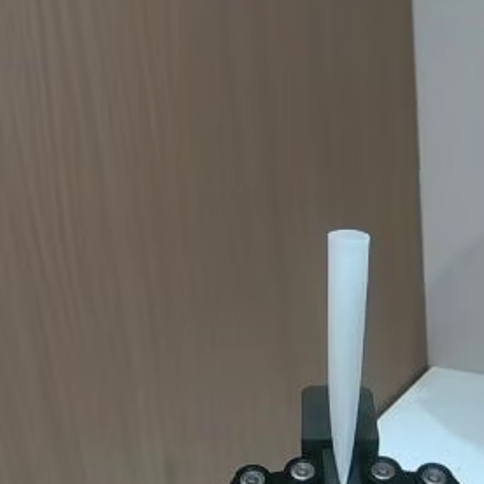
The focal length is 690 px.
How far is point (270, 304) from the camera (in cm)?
55.8
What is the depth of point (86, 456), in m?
0.413
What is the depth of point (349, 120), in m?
0.634
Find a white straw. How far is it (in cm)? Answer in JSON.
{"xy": [349, 246], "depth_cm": 15.1}
